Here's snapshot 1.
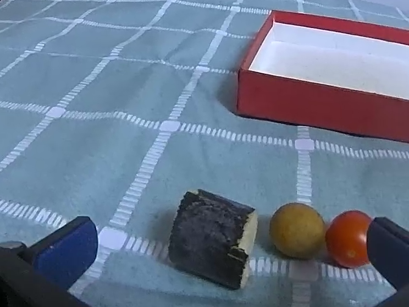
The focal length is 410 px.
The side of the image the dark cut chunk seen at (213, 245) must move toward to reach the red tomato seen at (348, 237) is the right.
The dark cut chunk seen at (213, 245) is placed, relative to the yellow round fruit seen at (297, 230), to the left in this shot.
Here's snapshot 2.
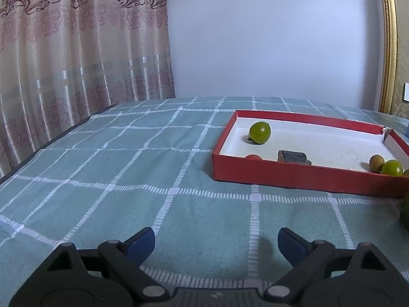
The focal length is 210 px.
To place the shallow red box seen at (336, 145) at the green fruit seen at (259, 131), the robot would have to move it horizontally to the left in the image.
